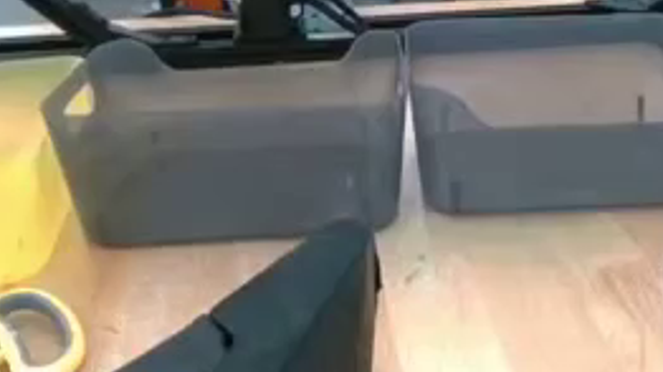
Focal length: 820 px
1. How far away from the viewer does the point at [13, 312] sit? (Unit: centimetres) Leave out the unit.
41.7
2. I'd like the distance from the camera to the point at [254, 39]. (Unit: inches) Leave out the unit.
29.6
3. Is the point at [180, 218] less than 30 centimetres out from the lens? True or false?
False.
